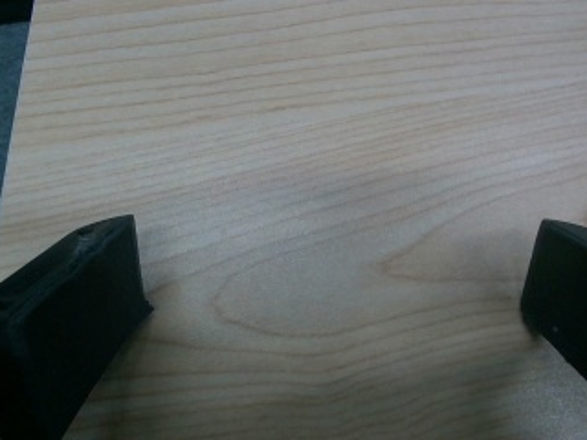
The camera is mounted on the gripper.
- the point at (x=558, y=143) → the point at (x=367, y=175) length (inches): 2.3
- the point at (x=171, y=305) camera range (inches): 3.7
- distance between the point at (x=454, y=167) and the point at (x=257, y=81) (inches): 2.6
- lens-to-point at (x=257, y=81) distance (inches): 4.9
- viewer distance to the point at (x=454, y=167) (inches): 4.4
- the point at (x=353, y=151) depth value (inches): 4.5
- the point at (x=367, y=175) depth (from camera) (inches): 4.3
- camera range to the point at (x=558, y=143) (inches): 4.5
